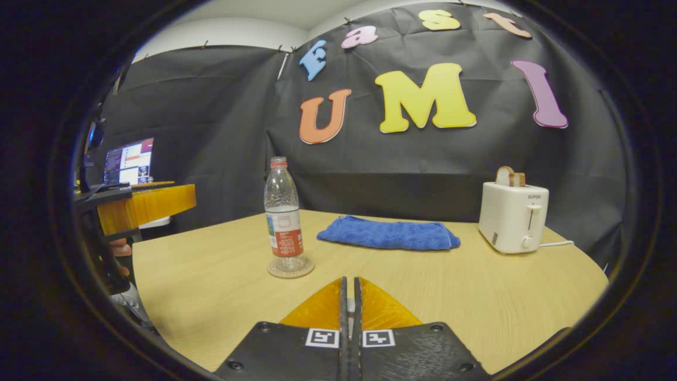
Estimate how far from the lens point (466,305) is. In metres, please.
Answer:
Around 0.169 metres.
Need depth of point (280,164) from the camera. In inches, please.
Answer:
Looks like 12.4 inches.
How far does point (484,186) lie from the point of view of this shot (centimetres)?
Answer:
That's 44.5 centimetres.
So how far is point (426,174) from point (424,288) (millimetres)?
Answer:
Looks like 506 millimetres.
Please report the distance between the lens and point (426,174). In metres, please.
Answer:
Somewhere near 0.641 metres.
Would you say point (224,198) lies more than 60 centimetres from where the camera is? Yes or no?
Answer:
yes
